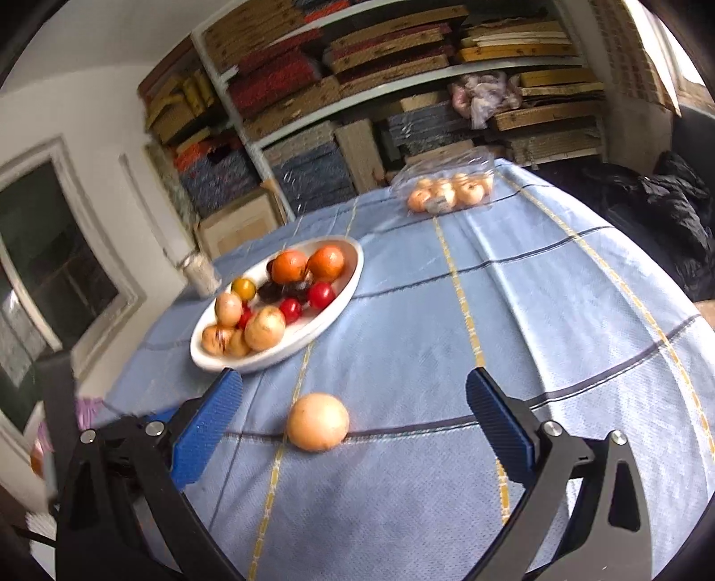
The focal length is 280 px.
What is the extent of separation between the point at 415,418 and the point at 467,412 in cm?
3.7

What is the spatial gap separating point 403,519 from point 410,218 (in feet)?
1.362

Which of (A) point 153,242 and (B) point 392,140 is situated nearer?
(B) point 392,140

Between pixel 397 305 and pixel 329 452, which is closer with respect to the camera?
pixel 329 452

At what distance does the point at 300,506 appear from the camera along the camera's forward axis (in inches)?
5.70

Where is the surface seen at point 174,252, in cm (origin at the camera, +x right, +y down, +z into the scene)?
(-110.2, -25.6, 142.3)

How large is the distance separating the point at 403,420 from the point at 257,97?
1.407 meters

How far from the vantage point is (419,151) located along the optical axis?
115.9 cm

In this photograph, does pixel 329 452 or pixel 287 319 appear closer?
pixel 329 452

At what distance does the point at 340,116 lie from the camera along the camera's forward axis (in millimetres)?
1218

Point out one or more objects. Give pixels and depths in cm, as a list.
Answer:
- pale can (201, 272): 51.7 cm
- plate (353, 277): 28.0 cm

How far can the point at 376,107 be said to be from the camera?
116.9cm

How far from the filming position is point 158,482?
42mm

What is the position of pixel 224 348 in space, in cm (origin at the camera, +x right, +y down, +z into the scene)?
(-15.5, 6.5, 30.1)

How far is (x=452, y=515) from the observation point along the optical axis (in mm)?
109

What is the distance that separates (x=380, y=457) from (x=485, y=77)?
1.473 m

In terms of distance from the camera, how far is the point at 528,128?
0.906 m

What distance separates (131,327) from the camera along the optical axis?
1.076 meters
